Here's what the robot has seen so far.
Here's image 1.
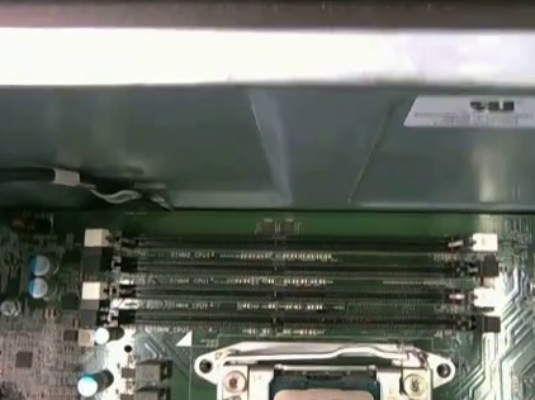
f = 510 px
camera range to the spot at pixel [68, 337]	20 centimetres
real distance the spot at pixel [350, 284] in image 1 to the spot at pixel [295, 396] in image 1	5 centimetres
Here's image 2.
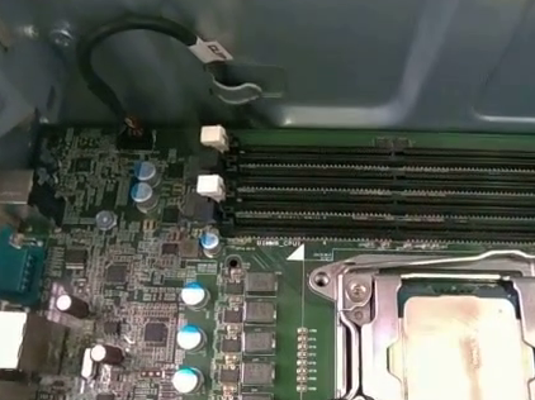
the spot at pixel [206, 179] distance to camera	18 centimetres
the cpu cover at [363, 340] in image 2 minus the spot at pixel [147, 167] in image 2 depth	-3 centimetres
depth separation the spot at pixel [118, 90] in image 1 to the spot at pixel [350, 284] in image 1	14 centimetres
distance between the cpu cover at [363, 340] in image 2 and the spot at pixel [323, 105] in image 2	9 centimetres
